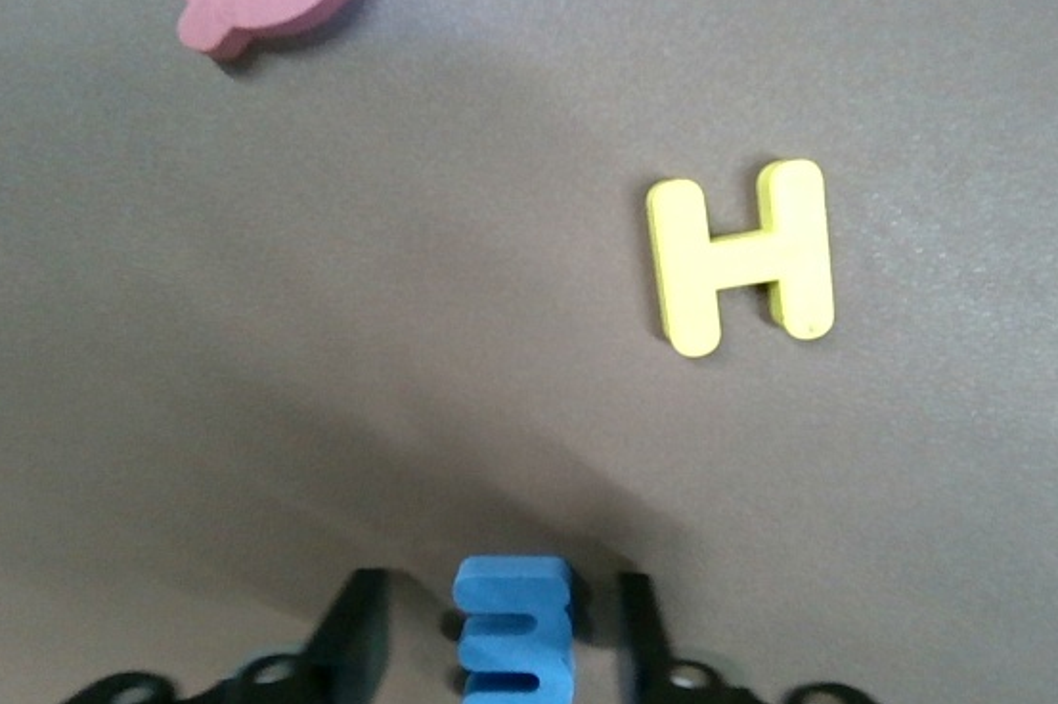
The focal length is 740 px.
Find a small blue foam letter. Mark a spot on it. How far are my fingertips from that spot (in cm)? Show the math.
Where the fingertips would meet: at (500, 632), depth ≈ 16.4 cm
Small blue foam letter: at (509, 641), depth ≈ 15.0 cm
Forward = object depth - fingertip depth = 15.0 - 16.4 = -1.4 cm
Right of the fingertips ≈ 0.3 cm
Down from the fingertips ≈ -0.4 cm
Straight-line distance = √(forward² + right² + down²) = √((-1.4)² + 0.3² + (-0.4)²) = 1.5 cm
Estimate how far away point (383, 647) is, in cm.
16.0
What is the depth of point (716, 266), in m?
0.129
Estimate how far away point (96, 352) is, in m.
0.148
